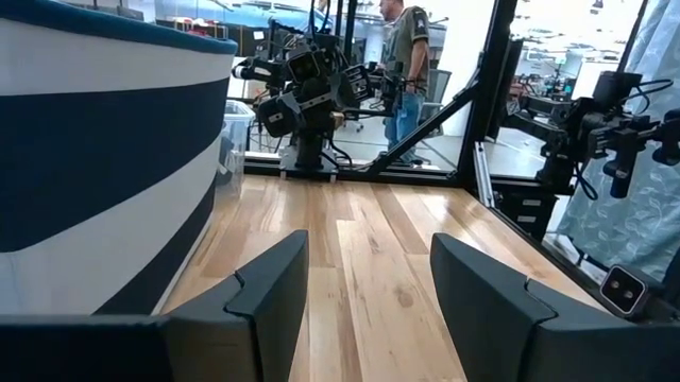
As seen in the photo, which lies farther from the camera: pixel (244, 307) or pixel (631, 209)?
pixel (631, 209)
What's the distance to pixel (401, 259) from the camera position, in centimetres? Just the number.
50
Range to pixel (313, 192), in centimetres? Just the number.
72
